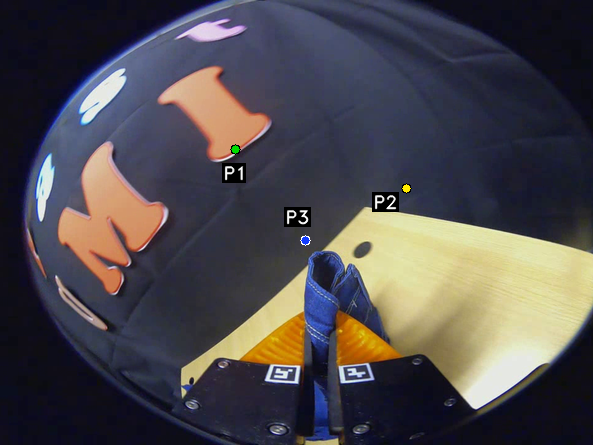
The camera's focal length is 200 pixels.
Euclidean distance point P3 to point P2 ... 0.34 meters
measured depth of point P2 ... 0.50 meters
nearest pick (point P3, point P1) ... point P1
